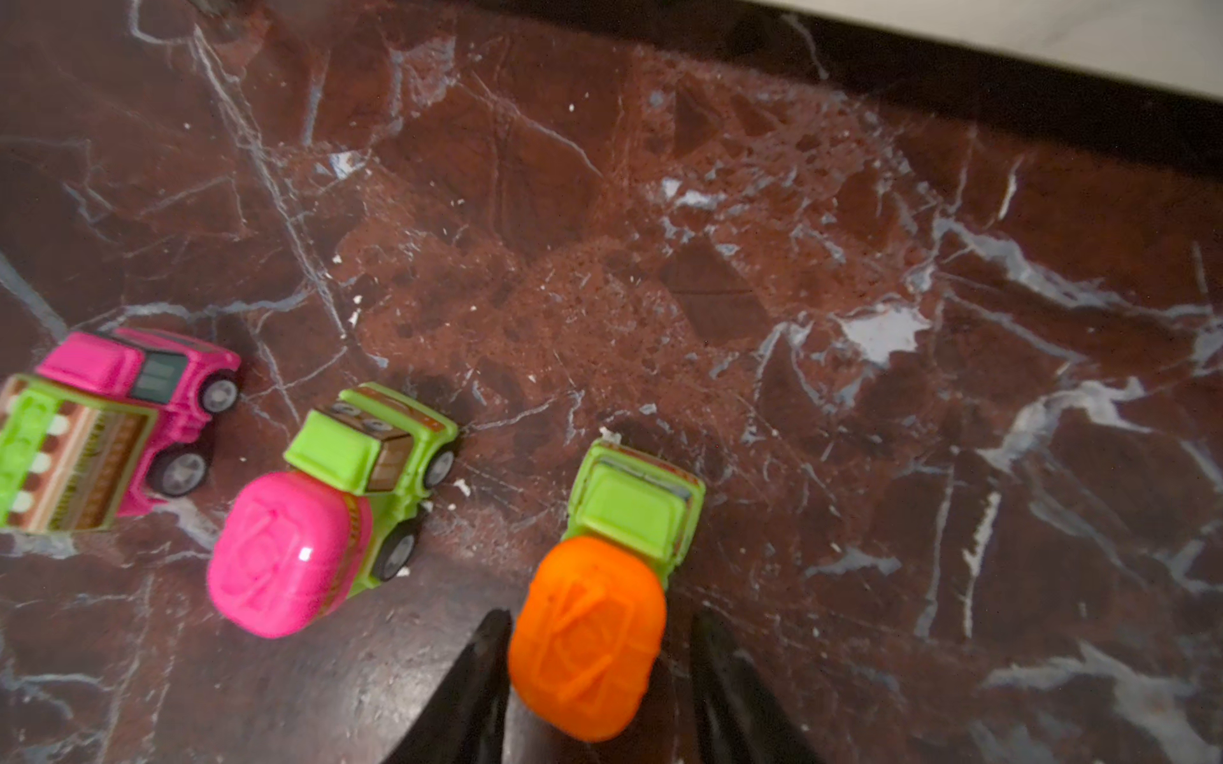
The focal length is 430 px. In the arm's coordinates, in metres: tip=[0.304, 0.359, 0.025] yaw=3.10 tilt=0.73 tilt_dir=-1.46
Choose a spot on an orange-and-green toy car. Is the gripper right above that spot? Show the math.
Orange-and-green toy car: at (588, 635)
Going straight down, the gripper lands at: (590, 631)
Offset right in the image ~ 0.003 m
Offset up in the image ~ 0.005 m
Image right, in the arm's axes = (cos(yaw), sin(yaw)) = (cos(3.10), sin(3.10)) = (-0.999, 0.042)
Image up, in the arm's axes = (-sin(yaw), cos(yaw)) = (-0.042, -0.999)
Move = offset right * image right + offset up * image up = 0.003 * (-0.999, 0.042) + 0.005 * (-0.042, -0.999) = (-0.003, -0.005) m
New position = tip + move = (0.304, 0.359) + (-0.003, -0.005) = (0.301, 0.354) m
Length of the move = sqrt((-0.003)**2 + (-0.005)**2) = 0.006 m
Lined up (within 0.02 m)? 0.006 < 0.02, so yes
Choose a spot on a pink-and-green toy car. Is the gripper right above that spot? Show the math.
Pink-and-green toy car: at (320, 531)
Going straight down, the gripper lands at: (590, 631)
Offset right in the image ~ -0.052 m
Offset up in the image ~ 0.021 m
Image right, in the arm's axes = (cos(yaw), sin(yaw)) = (cos(3.10), sin(3.10)) = (-0.999, 0.042)
Image up, in the arm's axes = (-sin(yaw), cos(yaw)) = (-0.042, -0.999)
Move = offset right * image right + offset up * image up = -0.052 * (-0.999, 0.042) + 0.021 * (-0.042, -0.999) = (0.051, -0.023) m
New position = tip + move = (0.304, 0.359) + (0.051, -0.023) = (0.355, 0.336) m
Length of the move = sqrt(0.051**2 + (-0.023)**2) = 0.056 m
Lined up (within 0.02 m)? 0.056 >= 0.02, so no
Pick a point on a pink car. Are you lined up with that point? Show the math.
Pink car: at (150, 367)
Going straight down, the gripper lands at: (590, 631)
Offset right in the image ~ -0.111 m
Offset up in the image ~ 0.058 m
Image right, in the arm's axes = (cos(yaw), sin(yaw)) = (cos(3.10), sin(3.10)) = (-0.999, 0.042)
Image up, in the arm's axes = (-sin(yaw), cos(yaw)) = (-0.042, -0.999)
Move = offset right * image right + offset up * image up = -0.111 * (-0.999, 0.042) + 0.058 * (-0.042, -0.999) = (0.108, -0.063) m
New position = tip + move = (0.304, 0.359) + (0.108, -0.063) = (0.412, 0.296) m
Length of the move = sqrt(0.108**2 + (-0.063)**2) = 0.125 m
Lined up (within 0.02 m)? 0.125 >= 0.02, so no
